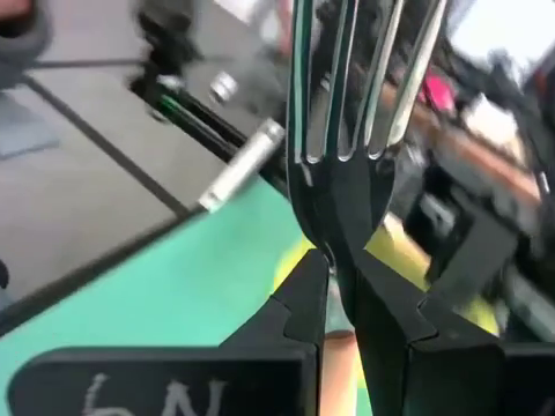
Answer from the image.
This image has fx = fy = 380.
How much farther into the scene does the spot at pixel 56,230 lie than the spot at pixel 464,335?
A) 2401 millimeters
B) 1324 millimeters
B

delta depth the spot at pixel 323,201 vs the spot at pixel 405,294?
30 millimeters

For the spot at pixel 143,176 and the spot at pixel 224,120, whose distance to the camera is larger?
A) the spot at pixel 143,176
B) the spot at pixel 224,120
A

From this vantage point, how far off is the spot at pixel 24,184?
A) 493 millimeters
B) 2559 millimeters
C) 854 millimeters
D) 1478 millimeters
D

What's the 3D distance the spot at pixel 405,294 to the spot at pixel 24,184?
A) 576 millimeters
B) 991 millimeters
C) 1706 millimeters
C

How far is the spot at pixel 323,201 from the spot at pixel 143,176?
A) 1788 millimeters
B) 968 millimeters
C) 524 millimeters
A

